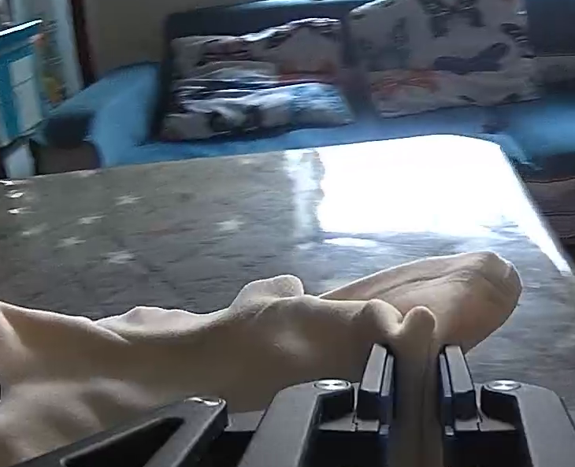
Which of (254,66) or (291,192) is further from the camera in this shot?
(254,66)

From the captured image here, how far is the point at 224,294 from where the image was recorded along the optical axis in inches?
16.04

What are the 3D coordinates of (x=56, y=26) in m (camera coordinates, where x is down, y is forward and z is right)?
(-1.525, 4.032, -1.831)

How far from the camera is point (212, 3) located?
208.3 cm

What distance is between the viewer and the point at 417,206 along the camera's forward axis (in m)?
0.49

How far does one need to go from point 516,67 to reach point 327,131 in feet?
2.29

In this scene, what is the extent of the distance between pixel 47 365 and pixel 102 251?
307mm

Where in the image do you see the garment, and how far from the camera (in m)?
[161, 350], 0.188 m

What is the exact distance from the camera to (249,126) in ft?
5.72

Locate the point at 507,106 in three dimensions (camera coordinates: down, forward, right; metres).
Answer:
(-0.413, 1.760, 0.701)

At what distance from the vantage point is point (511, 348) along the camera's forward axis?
12.26 inches

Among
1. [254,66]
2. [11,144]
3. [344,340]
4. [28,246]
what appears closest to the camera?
[344,340]

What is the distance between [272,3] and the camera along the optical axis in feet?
6.52

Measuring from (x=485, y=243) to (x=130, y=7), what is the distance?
2056 mm

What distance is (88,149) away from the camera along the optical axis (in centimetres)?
146.3

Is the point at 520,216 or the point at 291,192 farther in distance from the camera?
the point at 291,192

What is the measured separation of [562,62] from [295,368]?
2.05m

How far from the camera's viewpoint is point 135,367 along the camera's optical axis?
19.0 cm

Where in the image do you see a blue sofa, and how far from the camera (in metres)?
[570, 136], 1.474 metres
